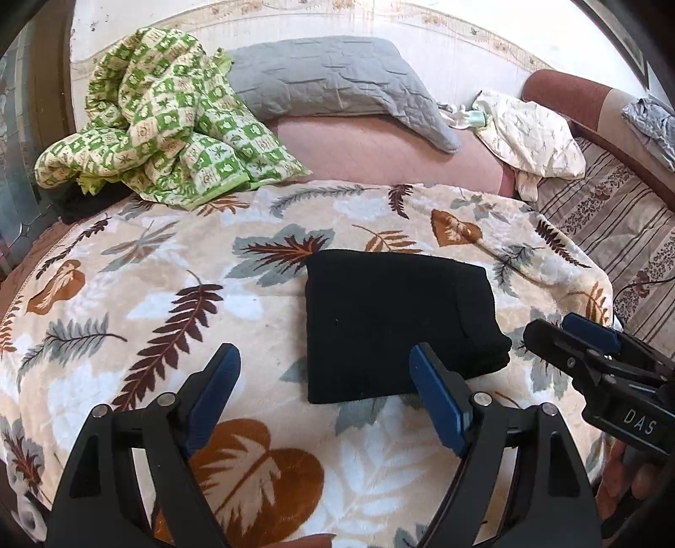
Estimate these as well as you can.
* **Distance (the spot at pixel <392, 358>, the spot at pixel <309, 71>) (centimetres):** 56.9
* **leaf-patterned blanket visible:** true
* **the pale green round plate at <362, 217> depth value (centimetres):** no pale green round plate visible
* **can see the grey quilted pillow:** true
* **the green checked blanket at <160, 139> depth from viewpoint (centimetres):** 35.4
